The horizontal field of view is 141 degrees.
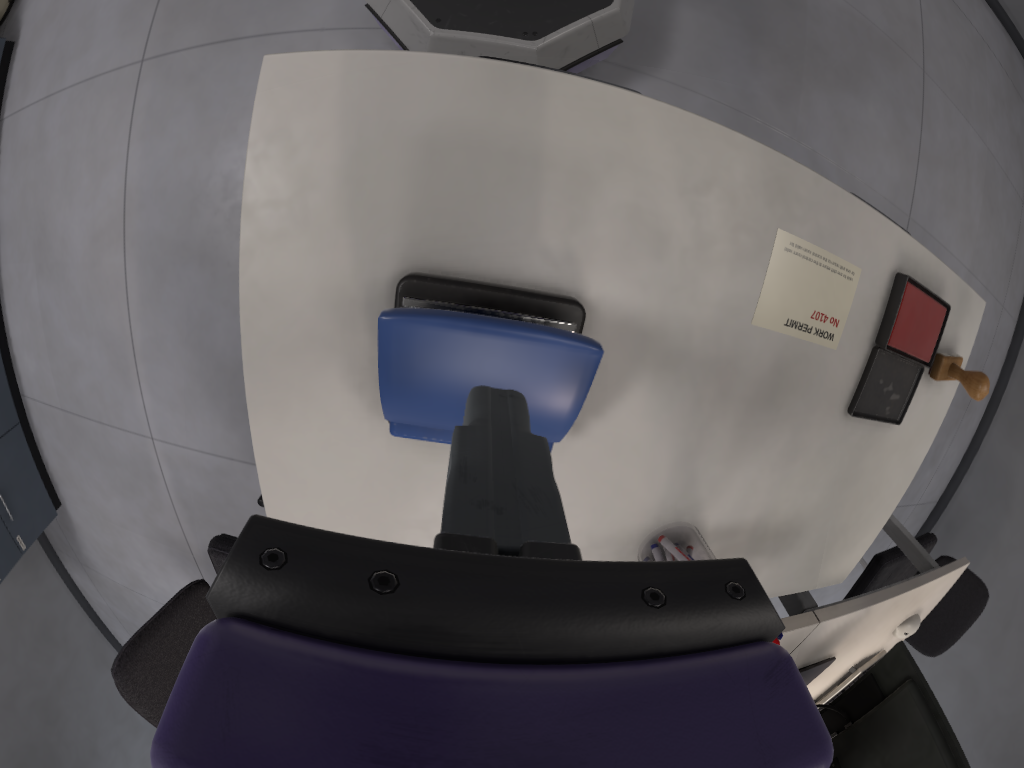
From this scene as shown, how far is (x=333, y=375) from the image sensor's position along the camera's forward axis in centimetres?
26.9

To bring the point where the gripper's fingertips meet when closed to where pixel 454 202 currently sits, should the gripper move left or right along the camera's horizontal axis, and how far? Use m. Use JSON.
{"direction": "left", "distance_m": 0.026}

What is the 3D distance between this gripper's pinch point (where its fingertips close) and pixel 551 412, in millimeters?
73

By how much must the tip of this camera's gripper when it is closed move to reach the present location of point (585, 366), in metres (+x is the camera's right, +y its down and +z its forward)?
(0.043, -0.022, 0.046)

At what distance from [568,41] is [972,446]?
9.506 feet

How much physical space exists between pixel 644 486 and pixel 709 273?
6.92 inches

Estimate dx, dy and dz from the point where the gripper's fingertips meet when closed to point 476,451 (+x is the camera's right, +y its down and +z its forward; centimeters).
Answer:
(-0.2, 0.4, -4.5)

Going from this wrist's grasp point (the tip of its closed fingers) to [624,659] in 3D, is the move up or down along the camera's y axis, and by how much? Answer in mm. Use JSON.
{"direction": "down", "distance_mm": 27}

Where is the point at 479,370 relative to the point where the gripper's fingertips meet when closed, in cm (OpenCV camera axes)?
(-0.8, -2.0, 4.7)

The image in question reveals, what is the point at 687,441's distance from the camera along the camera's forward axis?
0.31 meters

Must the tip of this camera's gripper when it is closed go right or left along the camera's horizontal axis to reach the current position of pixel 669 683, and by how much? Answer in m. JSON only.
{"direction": "right", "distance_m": 0.029}

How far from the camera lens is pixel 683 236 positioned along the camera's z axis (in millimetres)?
242

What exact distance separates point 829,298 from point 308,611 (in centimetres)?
36.9

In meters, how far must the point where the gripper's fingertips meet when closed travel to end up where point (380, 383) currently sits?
0.08

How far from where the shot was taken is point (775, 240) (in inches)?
9.57

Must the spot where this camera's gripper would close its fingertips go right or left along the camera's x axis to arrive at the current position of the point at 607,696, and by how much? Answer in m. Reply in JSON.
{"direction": "right", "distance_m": 0.020}

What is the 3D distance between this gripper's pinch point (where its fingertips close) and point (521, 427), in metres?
0.03

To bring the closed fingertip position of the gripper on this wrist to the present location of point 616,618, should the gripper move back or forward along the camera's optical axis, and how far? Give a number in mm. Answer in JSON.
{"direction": "back", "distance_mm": 97}

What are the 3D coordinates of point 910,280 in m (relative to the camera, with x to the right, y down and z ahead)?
(0.364, -0.095, 0.249)

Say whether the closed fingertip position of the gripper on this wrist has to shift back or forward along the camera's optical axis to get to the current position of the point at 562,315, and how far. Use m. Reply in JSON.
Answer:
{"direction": "forward", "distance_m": 0.092}
